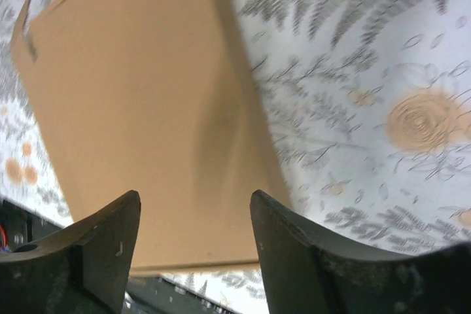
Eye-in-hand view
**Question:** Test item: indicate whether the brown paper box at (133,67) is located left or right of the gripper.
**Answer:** Left.

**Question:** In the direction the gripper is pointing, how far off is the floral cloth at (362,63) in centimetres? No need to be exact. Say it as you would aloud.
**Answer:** Eleven centimetres.

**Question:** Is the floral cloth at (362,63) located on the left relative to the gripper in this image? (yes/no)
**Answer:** No.

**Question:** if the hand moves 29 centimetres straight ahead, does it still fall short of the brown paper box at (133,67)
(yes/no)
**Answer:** No.

